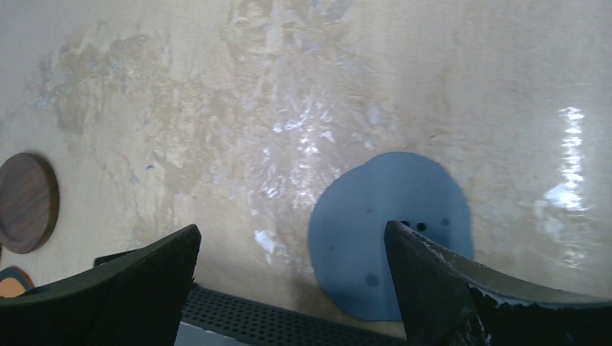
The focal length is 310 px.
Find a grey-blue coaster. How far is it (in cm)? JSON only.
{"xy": [400, 187], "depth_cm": 15.8}
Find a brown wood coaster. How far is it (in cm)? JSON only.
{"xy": [28, 182], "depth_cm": 27.1}
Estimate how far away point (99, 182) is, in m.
0.245
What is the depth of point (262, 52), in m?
0.192
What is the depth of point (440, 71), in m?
0.153
